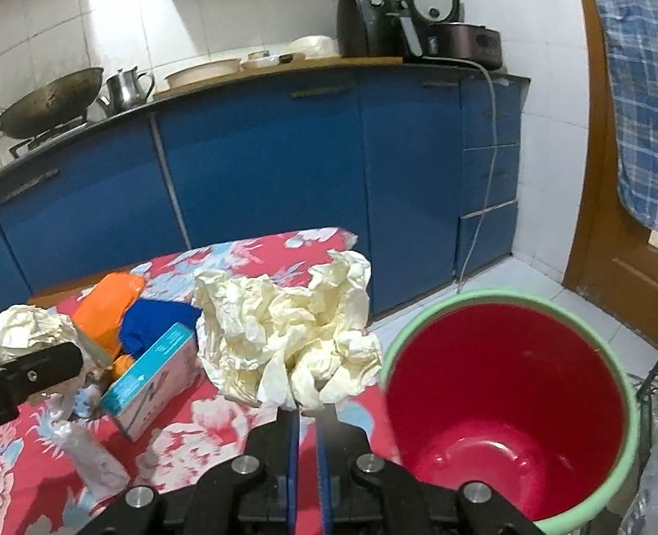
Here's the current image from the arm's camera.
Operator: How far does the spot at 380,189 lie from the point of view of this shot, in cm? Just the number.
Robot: 90.7
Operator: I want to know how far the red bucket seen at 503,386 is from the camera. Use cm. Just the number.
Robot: 37.7
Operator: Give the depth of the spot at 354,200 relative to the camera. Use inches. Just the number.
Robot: 34.6
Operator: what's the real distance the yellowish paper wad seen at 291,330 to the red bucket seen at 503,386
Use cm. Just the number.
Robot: 38.5
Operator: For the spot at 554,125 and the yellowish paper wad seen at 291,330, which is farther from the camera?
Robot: spot at 554,125
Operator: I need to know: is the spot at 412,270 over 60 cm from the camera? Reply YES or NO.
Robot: YES
